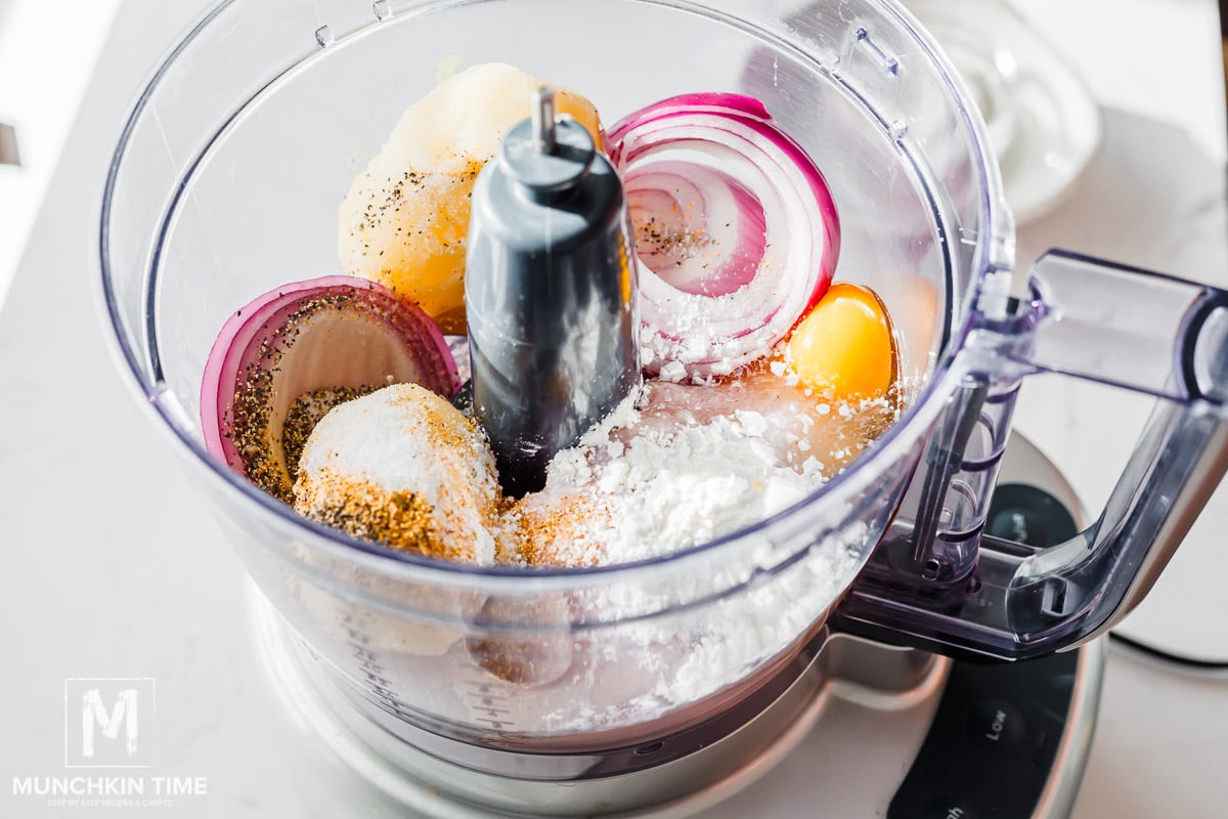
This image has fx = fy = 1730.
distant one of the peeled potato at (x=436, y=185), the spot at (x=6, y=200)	the spot at (x=6, y=200)
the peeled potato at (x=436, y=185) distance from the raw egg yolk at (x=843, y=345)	11.0 centimeters
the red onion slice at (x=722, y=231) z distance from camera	46.2 centimeters
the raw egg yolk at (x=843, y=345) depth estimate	42.1 centimeters
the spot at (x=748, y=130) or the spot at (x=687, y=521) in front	the spot at (x=687, y=521)
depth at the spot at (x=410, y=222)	43.4 centimeters
